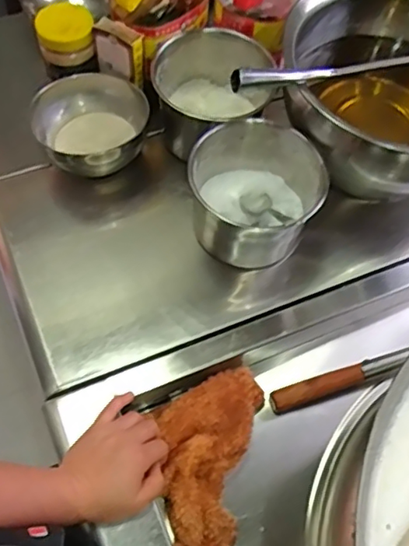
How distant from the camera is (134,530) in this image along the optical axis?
0.516 meters

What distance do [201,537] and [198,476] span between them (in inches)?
2.36

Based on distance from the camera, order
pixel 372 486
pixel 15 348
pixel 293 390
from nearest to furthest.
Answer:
pixel 372 486 < pixel 293 390 < pixel 15 348

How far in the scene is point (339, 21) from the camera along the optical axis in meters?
0.710

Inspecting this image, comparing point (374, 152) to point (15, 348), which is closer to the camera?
point (374, 152)

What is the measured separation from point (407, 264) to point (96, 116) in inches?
17.15

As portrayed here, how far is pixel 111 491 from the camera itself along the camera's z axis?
19.73 inches

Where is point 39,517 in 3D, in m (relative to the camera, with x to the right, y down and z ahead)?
(-0.139, 0.205, 0.455)

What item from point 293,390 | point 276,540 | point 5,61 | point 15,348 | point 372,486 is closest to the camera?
point 372,486

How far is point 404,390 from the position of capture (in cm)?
45.9

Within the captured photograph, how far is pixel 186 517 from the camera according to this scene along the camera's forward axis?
1.794 feet

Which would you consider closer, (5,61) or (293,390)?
(293,390)

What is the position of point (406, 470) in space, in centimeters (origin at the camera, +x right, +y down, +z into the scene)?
(16.0, 15.6, 43.5)

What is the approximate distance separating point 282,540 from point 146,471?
1.174 feet

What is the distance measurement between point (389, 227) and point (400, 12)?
30.3 centimetres

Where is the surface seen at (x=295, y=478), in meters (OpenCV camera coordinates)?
(0.136, 0.306, 0.812)

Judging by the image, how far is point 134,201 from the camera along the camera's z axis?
71.5 cm

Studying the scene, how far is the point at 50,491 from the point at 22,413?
3.008 feet

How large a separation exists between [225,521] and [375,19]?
24.02 inches

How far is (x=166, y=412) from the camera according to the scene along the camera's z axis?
590 millimetres

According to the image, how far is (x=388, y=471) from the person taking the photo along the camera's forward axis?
0.430m

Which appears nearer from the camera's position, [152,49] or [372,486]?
[372,486]

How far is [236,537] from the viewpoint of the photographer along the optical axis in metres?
0.573
